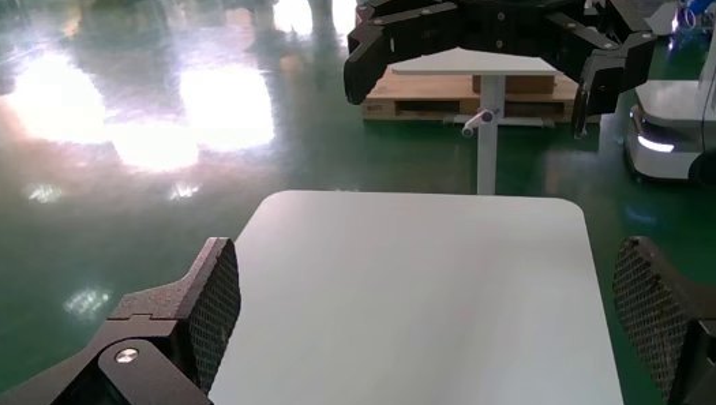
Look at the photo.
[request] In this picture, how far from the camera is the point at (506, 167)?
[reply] Looks like 1.900 metres.
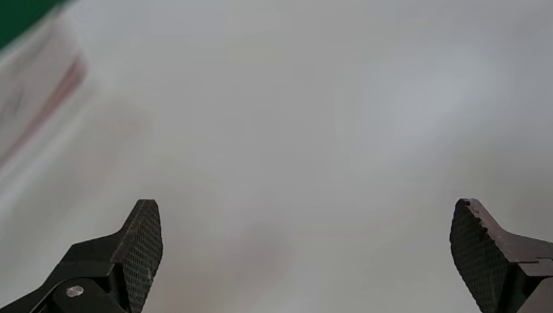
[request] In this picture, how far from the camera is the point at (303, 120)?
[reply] Looks like 0.431 metres.
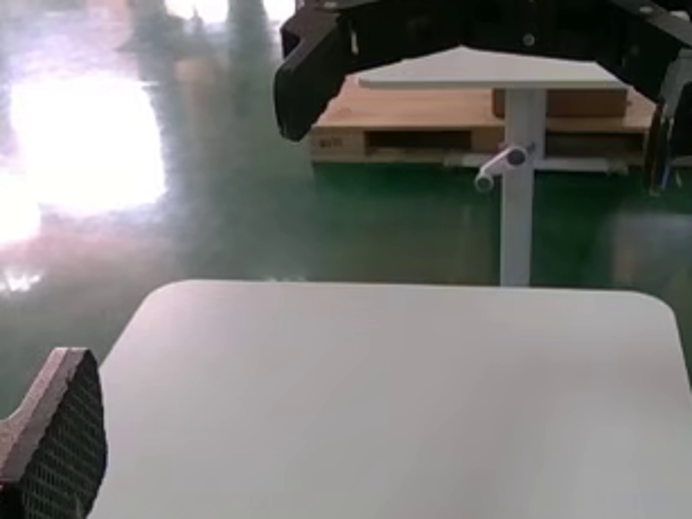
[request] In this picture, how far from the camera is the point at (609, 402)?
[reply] Looks like 0.828 metres.
